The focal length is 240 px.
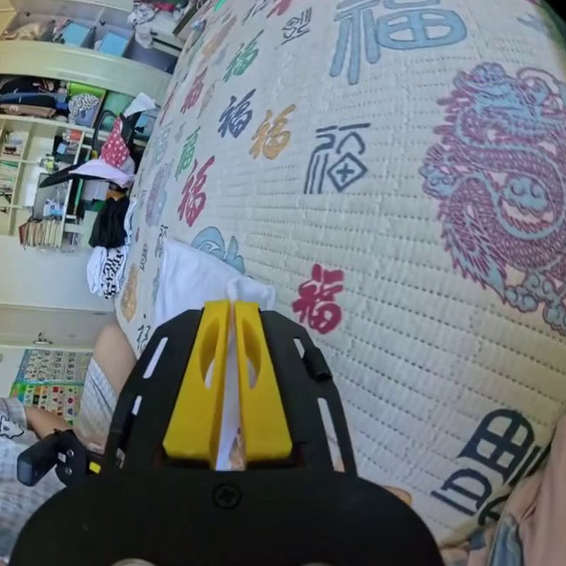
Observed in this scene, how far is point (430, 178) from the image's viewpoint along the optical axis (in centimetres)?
13.8

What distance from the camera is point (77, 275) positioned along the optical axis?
231.9 cm

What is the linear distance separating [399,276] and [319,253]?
66 mm

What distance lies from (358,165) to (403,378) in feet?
0.492

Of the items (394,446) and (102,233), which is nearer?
(394,446)

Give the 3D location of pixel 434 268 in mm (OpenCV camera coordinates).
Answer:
(90, -10, 133)

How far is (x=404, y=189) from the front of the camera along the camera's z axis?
150 millimetres

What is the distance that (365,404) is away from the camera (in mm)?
145

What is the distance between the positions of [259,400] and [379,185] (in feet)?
0.523

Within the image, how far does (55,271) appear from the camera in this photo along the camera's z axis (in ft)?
6.886

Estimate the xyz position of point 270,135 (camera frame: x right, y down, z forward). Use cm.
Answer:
(-0.8, -16.6, 25.2)

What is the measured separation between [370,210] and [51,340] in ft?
9.505

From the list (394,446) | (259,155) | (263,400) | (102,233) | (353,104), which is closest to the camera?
(263,400)

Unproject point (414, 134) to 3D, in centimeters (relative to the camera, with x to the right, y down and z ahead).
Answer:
(9.6, -10.3, 14.5)

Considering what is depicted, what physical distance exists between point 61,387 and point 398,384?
2271 millimetres

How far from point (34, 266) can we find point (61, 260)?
36.1 centimetres

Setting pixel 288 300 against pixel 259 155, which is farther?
pixel 259 155

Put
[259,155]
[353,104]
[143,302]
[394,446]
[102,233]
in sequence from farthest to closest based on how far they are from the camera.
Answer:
1. [102,233]
2. [143,302]
3. [259,155]
4. [353,104]
5. [394,446]

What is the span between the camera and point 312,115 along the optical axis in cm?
21.0

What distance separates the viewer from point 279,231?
227mm

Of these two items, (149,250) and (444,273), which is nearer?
(444,273)

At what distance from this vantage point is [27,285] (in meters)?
1.856

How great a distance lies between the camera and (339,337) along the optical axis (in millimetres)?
169
